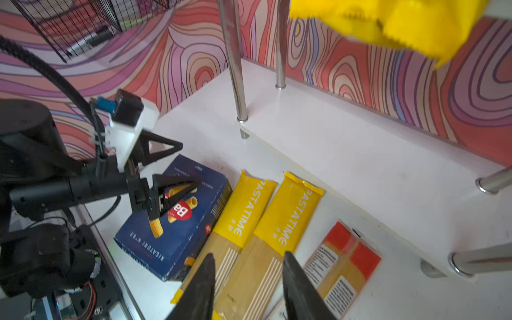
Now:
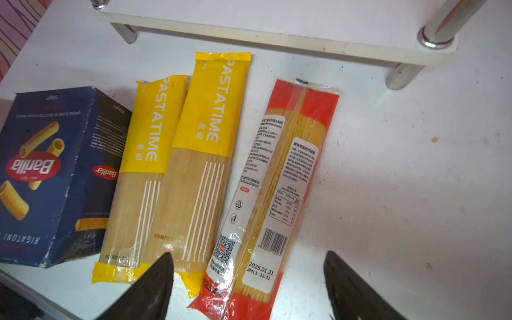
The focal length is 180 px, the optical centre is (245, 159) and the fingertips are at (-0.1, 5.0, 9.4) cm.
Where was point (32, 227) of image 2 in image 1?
[161, 247]
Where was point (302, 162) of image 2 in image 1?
[342, 298]
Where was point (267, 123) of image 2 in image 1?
[324, 253]
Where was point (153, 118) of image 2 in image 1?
[247, 205]
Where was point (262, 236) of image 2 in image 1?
out of view
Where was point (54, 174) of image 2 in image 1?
[185, 219]
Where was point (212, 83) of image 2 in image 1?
[293, 201]
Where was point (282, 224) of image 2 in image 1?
out of view
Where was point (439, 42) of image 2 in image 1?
[462, 271]
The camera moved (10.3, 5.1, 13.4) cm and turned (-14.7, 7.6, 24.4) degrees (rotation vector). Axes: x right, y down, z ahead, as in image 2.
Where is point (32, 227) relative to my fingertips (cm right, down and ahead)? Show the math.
In image 1: (161, 247)
Lens distortion: small
Without the rotation = (161, 247) rotated by (14.7, -7.6, -24.4) degrees = (175, 229)
Shift in x = 175 - 32 = 143 px
Pixels from centre = 175 - 245 = -70 px
Depth = (focal length * move right - pixels from centre * move ahead) / shift = (180 * 10.3 - (-70) * 13.4) / 143 = (1854 - (-938)) / 143 = 2792 / 143 = 19.5 cm
Right of the camera: about -23.2 cm
Down from the camera: about 7.0 cm
From the fingertips = (right, down, depth) - fingertips = (-23.2, 7.0, 19.5) - (-0.1, 5.0, 9.4) = (-23.1, 2.0, 10.1) cm
If I closed now, would that point be between the fingertips? no
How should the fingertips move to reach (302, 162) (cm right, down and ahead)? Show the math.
In image 1: (342, 298)
Lens distortion: small, but non-square pixels can throw off triangulation
Depth by eye: about 21.1 cm
Right of the camera = (x - centre x) * depth / focal length = (302 - 245) * 21.1 / 180 = 6.7 cm
Down from the camera = (y - centre y) * depth / focal length = (162 - 159) * 21.1 / 180 = 0.4 cm
From the fingertips = (right, down, depth) - fingertips = (6.7, 0.4, 21.1) - (-0.1, 5.0, 9.4) = (6.8, -4.6, 11.7) cm
If I closed now, would that point be between the fingertips? no
